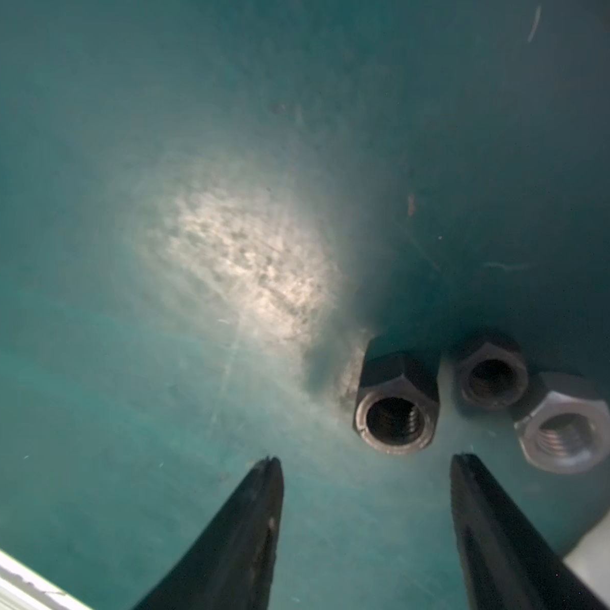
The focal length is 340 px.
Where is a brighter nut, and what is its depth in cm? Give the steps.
Pixel: (563, 422)
Edges: (547, 372), (579, 471)
Apparent size = √((579 − 547)² + (471 − 372)²) = 104 px
Real size ≈ 2.8 cm
Depth = focal length × real size / apparent size = 340 × 2.8 / 104 = 9.2 cm
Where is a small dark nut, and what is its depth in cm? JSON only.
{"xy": [489, 361], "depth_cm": 9.7}
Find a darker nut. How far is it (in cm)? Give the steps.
Pixel: (397, 399)
Edges: (356, 397), (439, 409)
Apparent size = √((439 − 356)² + (409 − 397)²) = 84 px
Real size ≈ 2.3 cm
Depth = focal length × real size / apparent size = 340 × 2.3 / 84 = 9.3 cm
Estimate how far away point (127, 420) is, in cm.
12.6
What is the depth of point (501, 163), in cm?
8.3
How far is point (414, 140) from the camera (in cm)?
8.4
